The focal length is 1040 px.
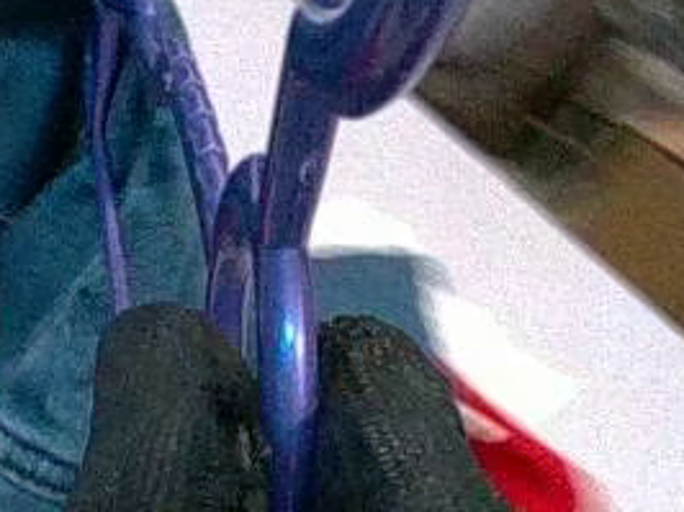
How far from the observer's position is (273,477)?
0.076 metres

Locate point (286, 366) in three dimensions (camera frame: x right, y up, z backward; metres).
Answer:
(-0.004, -0.009, -0.081)

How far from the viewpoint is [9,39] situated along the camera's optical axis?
20.8cm

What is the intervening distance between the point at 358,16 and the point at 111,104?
14.1 centimetres

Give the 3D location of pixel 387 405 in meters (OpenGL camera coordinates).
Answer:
(0.003, -0.011, -0.077)

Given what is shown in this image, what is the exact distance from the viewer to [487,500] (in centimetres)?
7.1

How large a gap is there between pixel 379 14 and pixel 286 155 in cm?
2.0

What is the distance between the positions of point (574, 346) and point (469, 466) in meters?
0.509

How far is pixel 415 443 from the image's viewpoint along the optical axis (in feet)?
0.239

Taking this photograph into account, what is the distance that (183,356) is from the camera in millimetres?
77

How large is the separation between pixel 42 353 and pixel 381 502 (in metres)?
0.145

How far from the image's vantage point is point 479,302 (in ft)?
1.856

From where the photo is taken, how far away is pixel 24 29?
0.206m

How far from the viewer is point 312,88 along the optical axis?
0.245 ft

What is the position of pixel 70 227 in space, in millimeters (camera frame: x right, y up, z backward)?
(-55, 6, -206)

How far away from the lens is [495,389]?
1.677 feet
